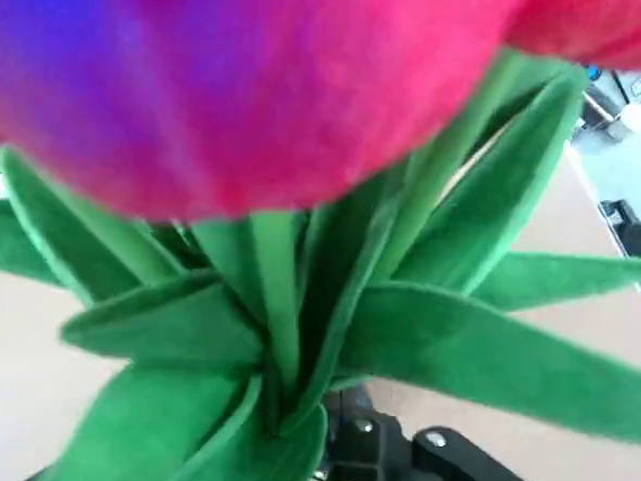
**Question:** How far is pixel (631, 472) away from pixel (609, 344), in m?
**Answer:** 0.168 meters

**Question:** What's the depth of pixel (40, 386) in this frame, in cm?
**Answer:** 56.5 centimeters

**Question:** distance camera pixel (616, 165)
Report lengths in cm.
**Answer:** 136.6 centimeters

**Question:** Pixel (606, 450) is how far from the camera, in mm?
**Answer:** 550 millimeters

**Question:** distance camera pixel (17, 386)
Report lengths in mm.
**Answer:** 565 millimeters

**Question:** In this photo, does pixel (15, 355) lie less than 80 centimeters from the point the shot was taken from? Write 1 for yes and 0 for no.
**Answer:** 1

